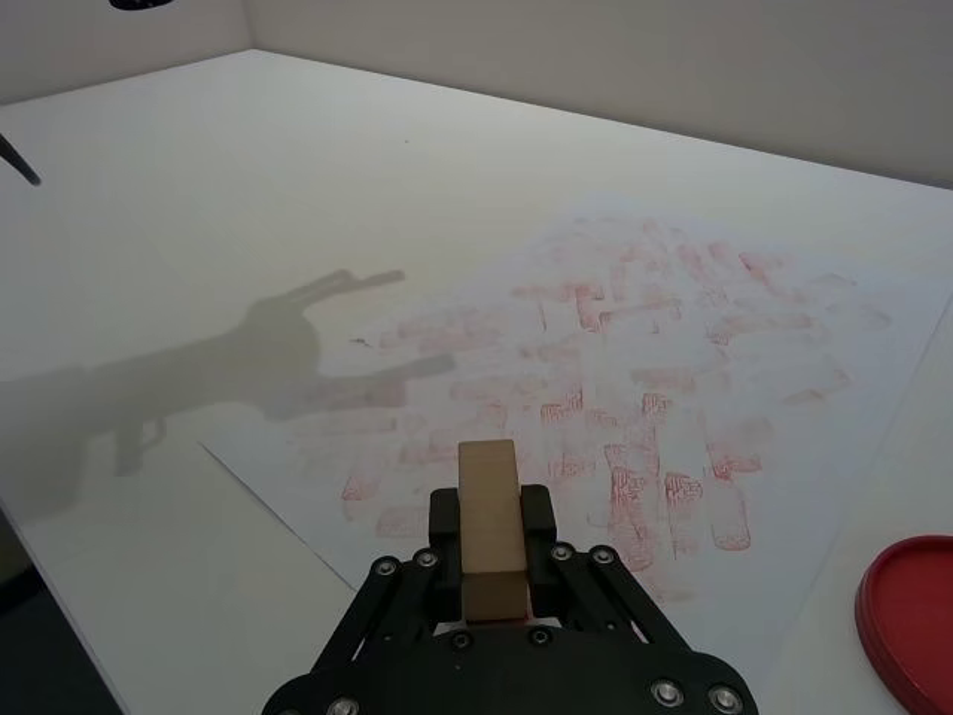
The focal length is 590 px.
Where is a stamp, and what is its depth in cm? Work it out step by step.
Pixel: (492, 525)
Endpoints: (458, 533), (522, 530)
Span in pixels = sqrt((522 - 458)^2 + (533 - 530)^2) = 64 px
Actual span: about 1.7 cm
Distance = focal length * actual span / span in pixels = 590 * 1.7 / 64 = 15.7 cm
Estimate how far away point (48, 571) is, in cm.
18.9
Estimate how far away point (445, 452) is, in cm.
22.3
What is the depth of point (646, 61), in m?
0.479
